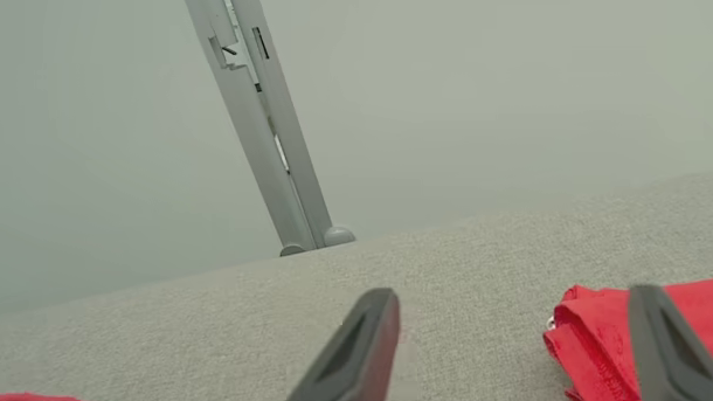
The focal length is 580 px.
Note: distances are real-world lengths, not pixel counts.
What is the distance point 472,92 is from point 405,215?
0.610 ft

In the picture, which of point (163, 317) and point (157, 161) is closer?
point (163, 317)

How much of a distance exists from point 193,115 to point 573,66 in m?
0.454

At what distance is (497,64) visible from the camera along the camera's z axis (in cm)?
69.7

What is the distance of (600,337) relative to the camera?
0.225 m

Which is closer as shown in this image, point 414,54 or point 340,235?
point 414,54

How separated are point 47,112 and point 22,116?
0.028m

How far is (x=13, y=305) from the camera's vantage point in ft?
2.806

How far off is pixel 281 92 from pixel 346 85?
7.7 centimetres

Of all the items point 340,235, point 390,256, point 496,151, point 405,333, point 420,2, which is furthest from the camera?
point 340,235

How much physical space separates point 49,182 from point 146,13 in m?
0.243

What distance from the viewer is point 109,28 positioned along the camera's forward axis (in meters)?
0.709

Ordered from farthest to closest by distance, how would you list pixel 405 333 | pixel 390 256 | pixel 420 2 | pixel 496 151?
pixel 496 151 > pixel 420 2 > pixel 390 256 > pixel 405 333

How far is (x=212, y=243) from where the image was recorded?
80.6 centimetres

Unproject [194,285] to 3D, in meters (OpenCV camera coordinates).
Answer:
(-0.121, 0.068, 0.478)

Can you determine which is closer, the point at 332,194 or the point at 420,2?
the point at 420,2

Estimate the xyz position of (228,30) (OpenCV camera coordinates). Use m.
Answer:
(-0.135, -0.184, 0.705)

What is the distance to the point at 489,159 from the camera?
745 millimetres

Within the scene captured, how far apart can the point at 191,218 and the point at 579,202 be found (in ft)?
1.685

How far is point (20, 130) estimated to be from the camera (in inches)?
29.94

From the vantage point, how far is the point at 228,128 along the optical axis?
2.441 ft

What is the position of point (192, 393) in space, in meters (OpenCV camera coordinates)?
(-0.088, 0.106, 0.332)

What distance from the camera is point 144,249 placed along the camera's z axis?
814mm
